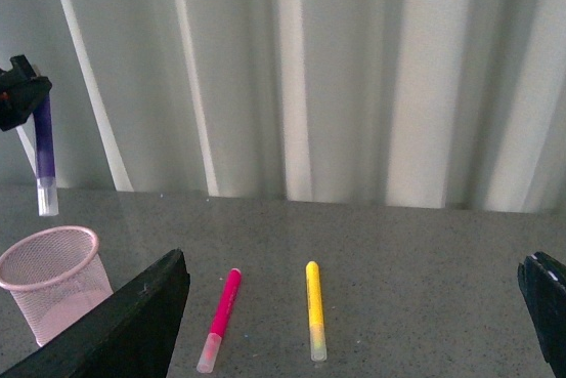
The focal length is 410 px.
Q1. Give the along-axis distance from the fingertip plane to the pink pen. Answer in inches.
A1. 8.1 inches.

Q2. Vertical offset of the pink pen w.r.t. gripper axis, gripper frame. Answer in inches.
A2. Down by 11.3 inches.

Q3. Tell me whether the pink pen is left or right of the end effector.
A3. Left.

